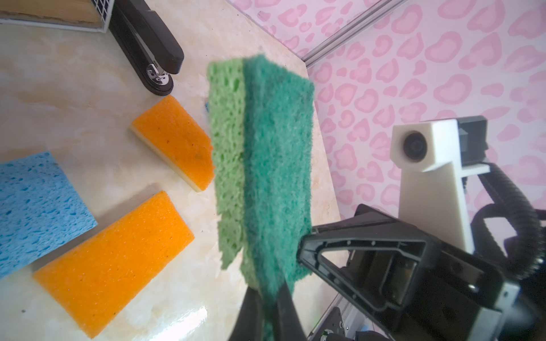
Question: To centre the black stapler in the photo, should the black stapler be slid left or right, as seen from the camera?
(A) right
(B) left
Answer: (A)

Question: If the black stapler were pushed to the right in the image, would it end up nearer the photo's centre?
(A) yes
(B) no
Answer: (A)

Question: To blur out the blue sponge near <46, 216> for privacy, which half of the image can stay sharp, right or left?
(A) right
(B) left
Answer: (A)

